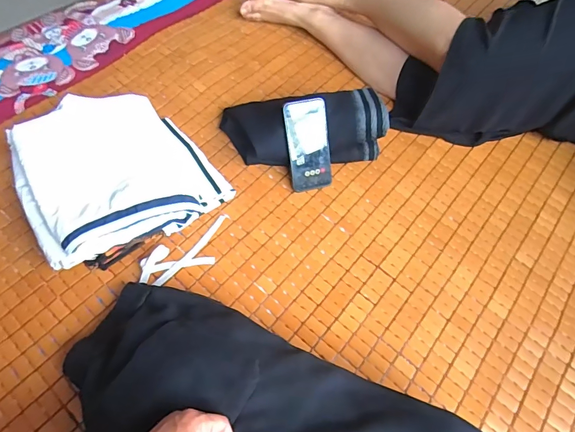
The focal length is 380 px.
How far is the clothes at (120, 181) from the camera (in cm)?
66.9
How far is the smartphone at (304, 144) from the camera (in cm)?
70.9
